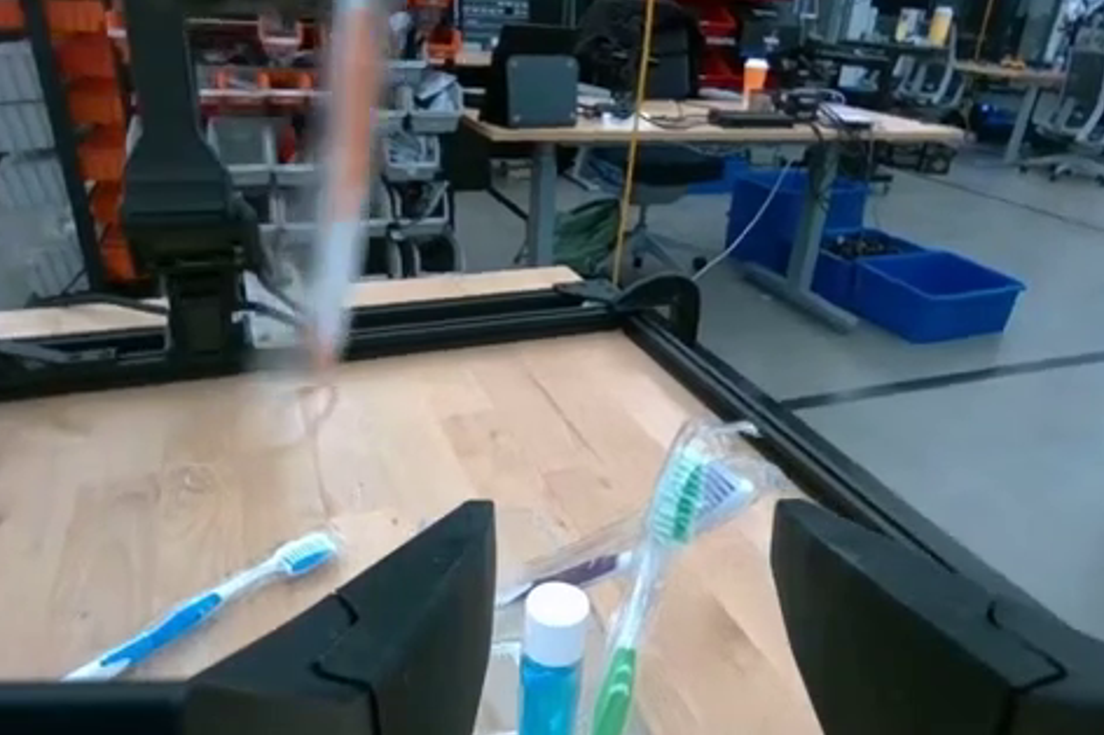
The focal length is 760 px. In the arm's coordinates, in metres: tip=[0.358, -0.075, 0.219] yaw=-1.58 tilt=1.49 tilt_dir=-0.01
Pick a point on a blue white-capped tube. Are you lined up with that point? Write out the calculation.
Blue white-capped tube: pixel (553, 649)
Going straight down, the gripper lands: below the picture
Offset right in the picture ≈ -0.010 m
Offset up in the picture ≈ 0.108 m
Picture right, in the arm's axes = (cos(yaw), sin(yaw)) = (cos(-1.58), sin(-1.58)) = (-0.009, -1.000)
Picture up, in the arm's axes = (-sin(yaw), cos(yaw)) = (1.000, -0.009)
Move = offset right * picture right + offset up * picture up = -0.010 * (-0.009, -1.000) + 0.108 * (1.000, -0.009) = (0.108, 0.009) m
Target = tip + move = (0.358, -0.075) + (0.108, 0.009) = (0.466, -0.066) m
Distance to move = sqrt(0.108^2 + 0.009^2) = 0.108 m
Lined up (within 0.02 m)? 0.108 >= 0.02, so no
